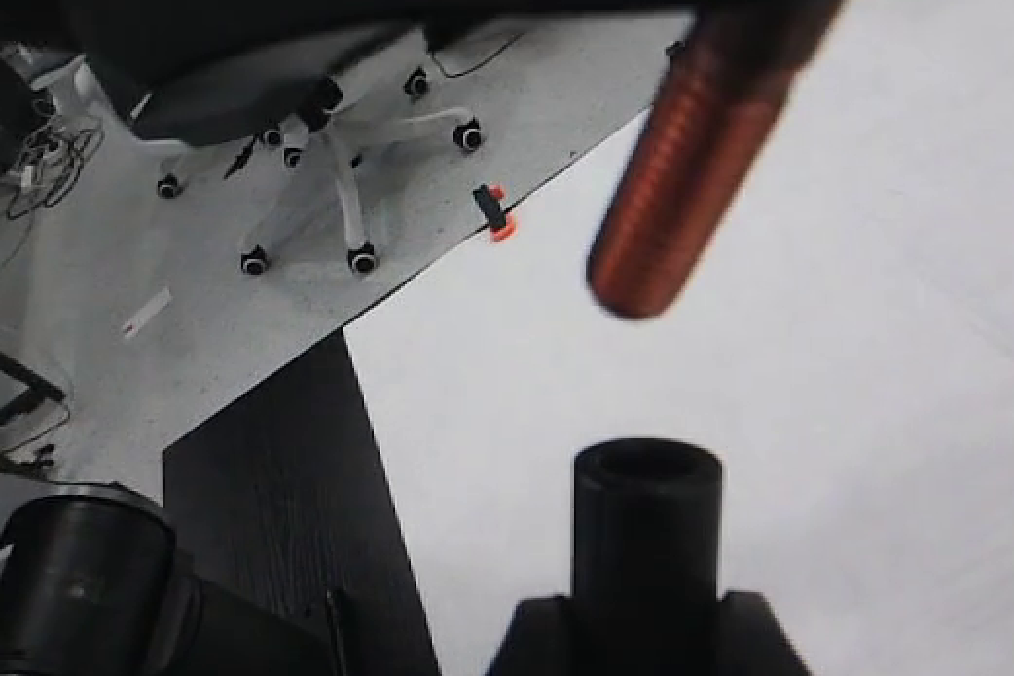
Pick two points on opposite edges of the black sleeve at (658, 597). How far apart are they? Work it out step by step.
Physical size ≈ 1.7 cm
Endpoints: (570, 596), (716, 599)
Size in the image = √((716 - 570)² + (599 - 596)²) = 146 px
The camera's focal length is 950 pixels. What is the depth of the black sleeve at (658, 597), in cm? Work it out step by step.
Distance from the camera = focal length × physical size / size in the image = 950 × 1.7 / 146 = 11.1 cm
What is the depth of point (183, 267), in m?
2.701
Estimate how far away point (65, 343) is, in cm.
280.5
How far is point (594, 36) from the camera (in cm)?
233.1
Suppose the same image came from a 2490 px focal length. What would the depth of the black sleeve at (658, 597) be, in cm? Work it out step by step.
Distance from the camera = focal length × physical size / size in the image = 2490 × 1.7 / 146 = 29.0 cm
